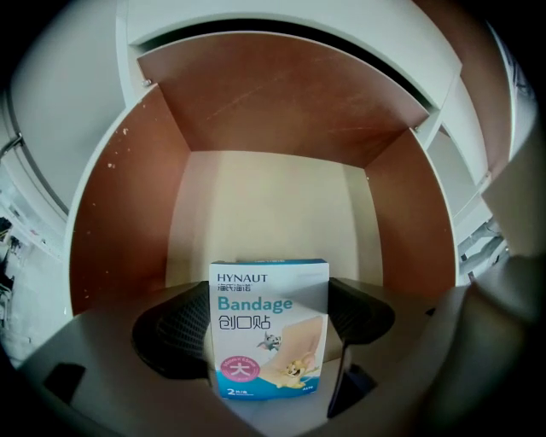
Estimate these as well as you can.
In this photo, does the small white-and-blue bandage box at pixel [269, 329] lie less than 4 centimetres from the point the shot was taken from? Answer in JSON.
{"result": false}
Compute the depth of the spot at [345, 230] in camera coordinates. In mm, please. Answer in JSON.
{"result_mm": 142}
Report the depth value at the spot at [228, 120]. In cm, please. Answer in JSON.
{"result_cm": 11.4}
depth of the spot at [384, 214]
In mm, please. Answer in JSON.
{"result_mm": 142}
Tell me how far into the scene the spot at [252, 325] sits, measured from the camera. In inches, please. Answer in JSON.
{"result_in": 2.7}
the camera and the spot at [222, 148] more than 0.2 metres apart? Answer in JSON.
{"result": false}
